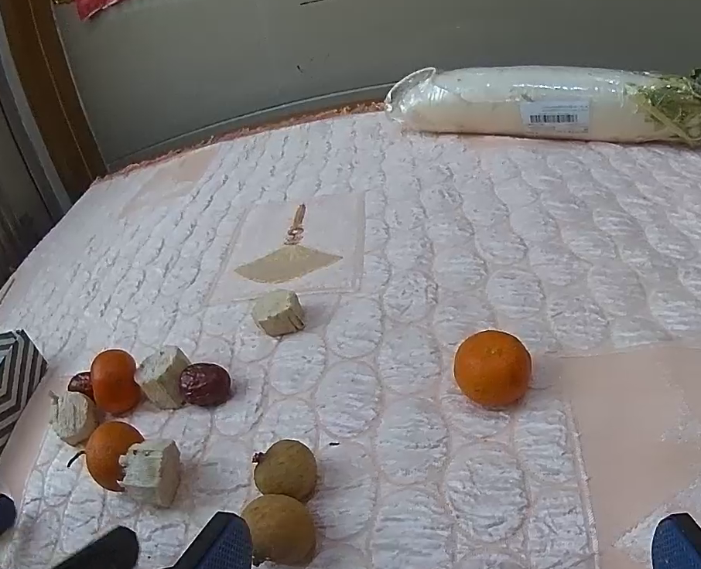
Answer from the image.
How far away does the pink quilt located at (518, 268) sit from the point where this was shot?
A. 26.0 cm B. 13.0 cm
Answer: A
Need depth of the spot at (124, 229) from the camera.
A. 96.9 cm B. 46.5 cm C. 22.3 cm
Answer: B
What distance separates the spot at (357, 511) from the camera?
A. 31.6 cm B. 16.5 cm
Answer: B
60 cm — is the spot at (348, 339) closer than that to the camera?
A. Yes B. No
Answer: A
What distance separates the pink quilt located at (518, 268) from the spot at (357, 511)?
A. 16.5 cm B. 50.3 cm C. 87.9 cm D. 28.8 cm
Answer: A
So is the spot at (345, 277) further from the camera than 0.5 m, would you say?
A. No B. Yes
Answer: A
